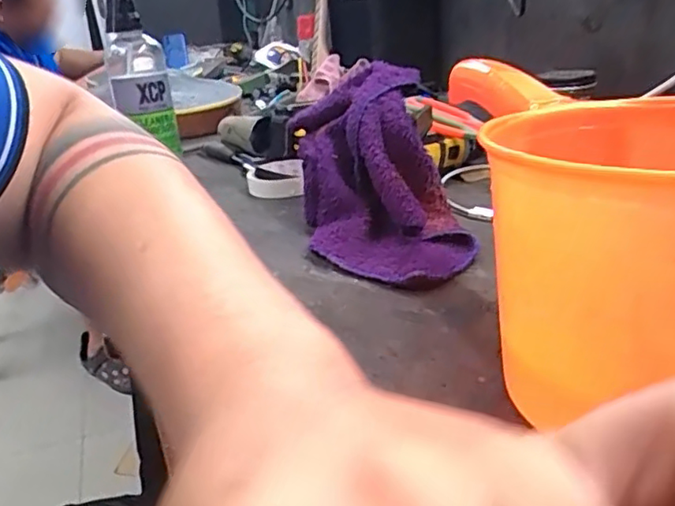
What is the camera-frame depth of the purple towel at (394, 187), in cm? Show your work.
Opposite edges: (370, 63), (442, 281)
Actual size parallel to the image plane: about 18.5 cm
Apparent size = sqrt((442 - 370)^2 + (281 - 63)^2) = 230 px
Focal length: about 610 px
Distance = focal length * actual size / apparent size = 610 * 18.5 / 230 = 49.1 cm
